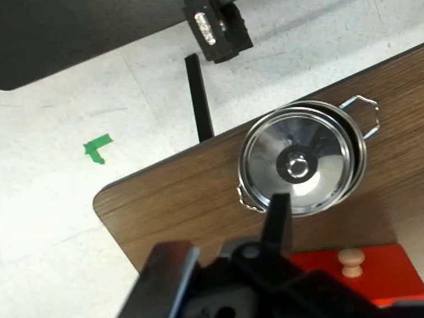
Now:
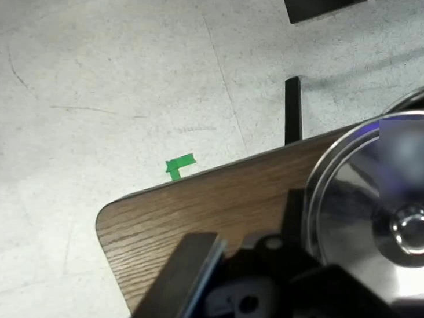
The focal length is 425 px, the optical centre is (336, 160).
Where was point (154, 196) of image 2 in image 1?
[126, 184]
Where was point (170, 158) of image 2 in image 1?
[86, 141]
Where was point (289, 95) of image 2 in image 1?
[190, 72]
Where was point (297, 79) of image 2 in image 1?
[195, 55]
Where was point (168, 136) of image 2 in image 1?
[81, 121]
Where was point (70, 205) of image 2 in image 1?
out of view
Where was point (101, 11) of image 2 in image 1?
out of view
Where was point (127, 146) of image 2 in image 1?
[39, 135]
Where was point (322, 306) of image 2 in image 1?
on the gripper
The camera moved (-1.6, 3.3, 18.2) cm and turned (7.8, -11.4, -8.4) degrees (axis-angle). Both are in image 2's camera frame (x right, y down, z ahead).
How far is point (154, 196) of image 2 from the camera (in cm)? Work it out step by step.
Same point in image 1: (126, 184)
Lens distortion: small
Corrected for the turn = (126, 184) rotated by (-7.8, 11.4, 8.4) degrees = (216, 216)
Shift in x = 216 − 154 = 62 px
Pixels from centre = 216 − 336 = -120 px
Depth = (focal length × move right − pixels from centre × move ahead) / shift = (425 × (-1.6) − (-120) × 18.2) / 62 = (-680 − (-2184)) / 62 = 1504 / 62 = 24.3 cm
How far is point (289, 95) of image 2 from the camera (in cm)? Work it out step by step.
Same point in image 1: (190, 72)
Lens distortion: small
Corrected for the turn = (190, 72) rotated by (-7.8, 11.4, 8.4) degrees = (291, 120)
Shift in y = 120 − 95 = 25 px
Pixels from centre = 120 − 160 = -40 px
Depth = (focal length × move down − pixels from centre × move ahead) / shift = (425 × 3.3 − (-40) × 18.2) / 25 = (1402.5 − (-728)) / 25 = 2130.5 / 25 = 85.2 cm
